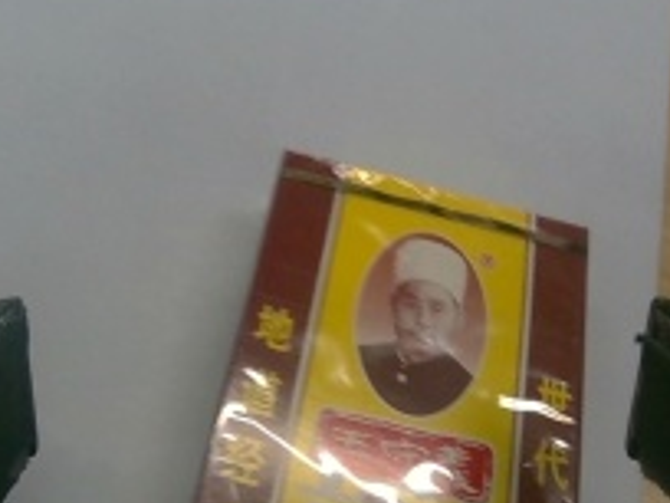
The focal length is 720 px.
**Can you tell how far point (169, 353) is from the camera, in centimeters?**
Roughly 13.4 centimeters.

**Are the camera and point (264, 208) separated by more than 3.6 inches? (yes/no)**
Yes

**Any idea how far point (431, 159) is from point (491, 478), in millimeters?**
78 millimeters

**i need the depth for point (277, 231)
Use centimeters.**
About 12.3 centimeters from the camera.

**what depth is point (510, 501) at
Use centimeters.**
11.0 centimeters or so.

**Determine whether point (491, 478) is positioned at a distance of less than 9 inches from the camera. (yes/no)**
Yes

